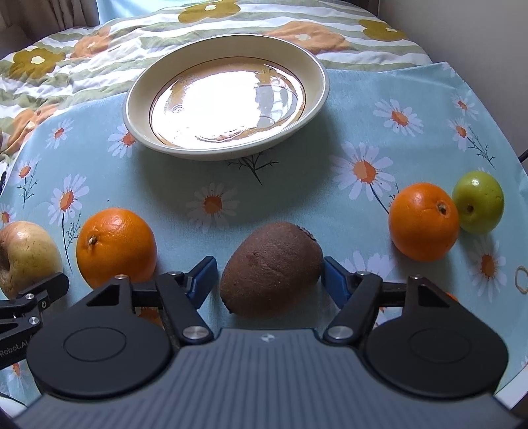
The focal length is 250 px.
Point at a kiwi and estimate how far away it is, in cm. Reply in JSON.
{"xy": [277, 262], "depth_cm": 11.8}
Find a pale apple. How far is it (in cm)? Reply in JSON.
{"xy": [477, 194], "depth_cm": 14.1}
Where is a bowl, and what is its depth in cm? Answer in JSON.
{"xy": [220, 97], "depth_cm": 23.3}
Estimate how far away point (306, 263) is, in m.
0.119
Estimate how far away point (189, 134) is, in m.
0.210
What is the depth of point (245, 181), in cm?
19.3
